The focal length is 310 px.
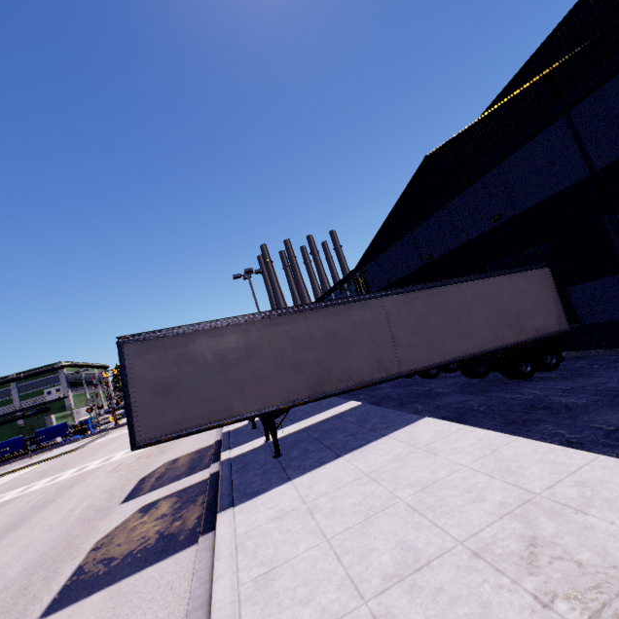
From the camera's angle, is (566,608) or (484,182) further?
(484,182)

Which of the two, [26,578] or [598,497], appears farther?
[26,578]

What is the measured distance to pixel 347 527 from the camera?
4468 millimetres

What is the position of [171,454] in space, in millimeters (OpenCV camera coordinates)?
(-6618, 6960, 14985)

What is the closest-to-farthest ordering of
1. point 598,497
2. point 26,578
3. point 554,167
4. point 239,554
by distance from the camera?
point 598,497 → point 239,554 → point 26,578 → point 554,167

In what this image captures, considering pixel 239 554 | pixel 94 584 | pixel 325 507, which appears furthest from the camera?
pixel 94 584

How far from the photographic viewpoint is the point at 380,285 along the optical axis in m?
24.6

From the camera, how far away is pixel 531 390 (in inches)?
382

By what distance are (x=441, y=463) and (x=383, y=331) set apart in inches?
195

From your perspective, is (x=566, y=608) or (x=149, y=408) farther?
(x=149, y=408)

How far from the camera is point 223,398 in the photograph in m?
8.36

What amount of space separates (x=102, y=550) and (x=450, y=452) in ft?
25.5

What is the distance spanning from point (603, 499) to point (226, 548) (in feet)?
16.7

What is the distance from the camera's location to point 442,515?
13.4 feet

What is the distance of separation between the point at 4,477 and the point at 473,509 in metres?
40.9

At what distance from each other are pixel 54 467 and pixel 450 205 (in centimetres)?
3329

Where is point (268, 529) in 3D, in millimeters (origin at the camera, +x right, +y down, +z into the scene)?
(-674, 3602, 5090)

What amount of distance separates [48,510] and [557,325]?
812 inches

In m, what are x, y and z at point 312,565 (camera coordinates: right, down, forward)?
(0.04, 3.23, 3.93)

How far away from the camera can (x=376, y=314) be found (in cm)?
1002

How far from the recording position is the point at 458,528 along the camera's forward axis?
3.76 meters

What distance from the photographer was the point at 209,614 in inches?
155

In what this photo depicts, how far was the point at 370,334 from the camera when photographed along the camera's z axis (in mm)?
9830
